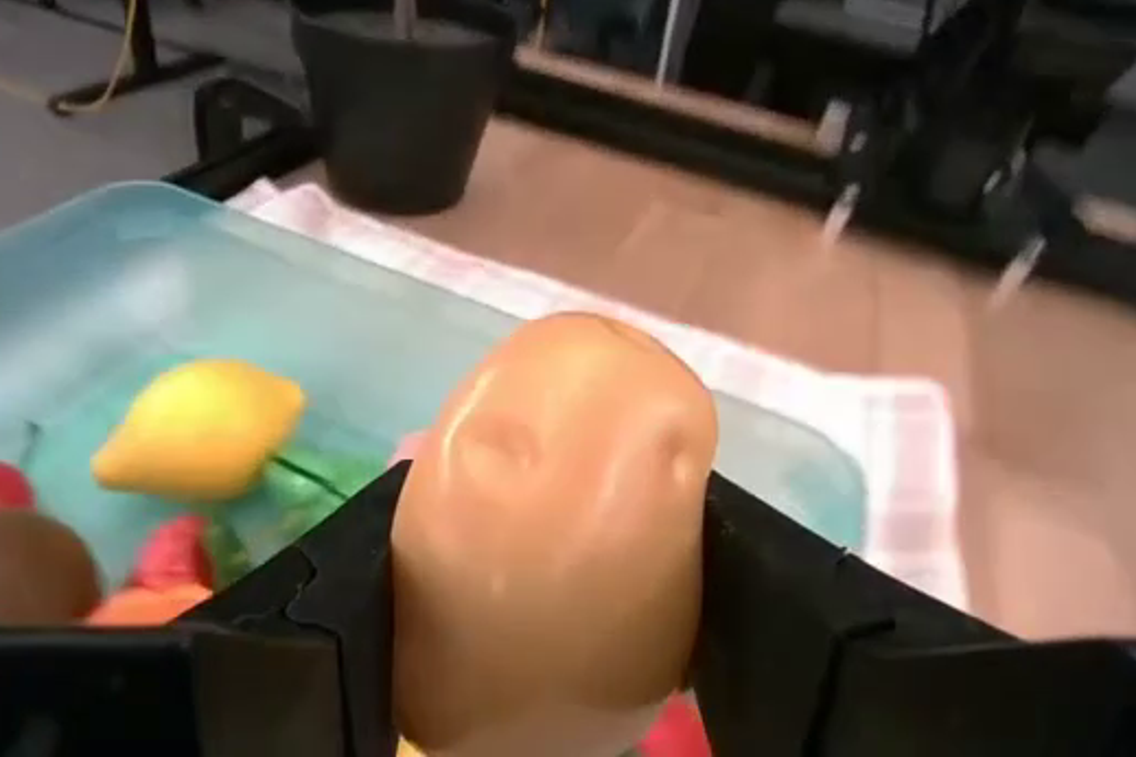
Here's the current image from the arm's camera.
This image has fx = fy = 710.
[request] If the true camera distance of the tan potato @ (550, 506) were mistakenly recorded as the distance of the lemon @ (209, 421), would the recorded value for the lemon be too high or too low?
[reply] too low
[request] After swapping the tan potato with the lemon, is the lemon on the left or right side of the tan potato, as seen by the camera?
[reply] right
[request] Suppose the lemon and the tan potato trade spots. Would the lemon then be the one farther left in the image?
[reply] no
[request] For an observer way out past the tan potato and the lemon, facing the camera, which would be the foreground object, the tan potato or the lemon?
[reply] the lemon
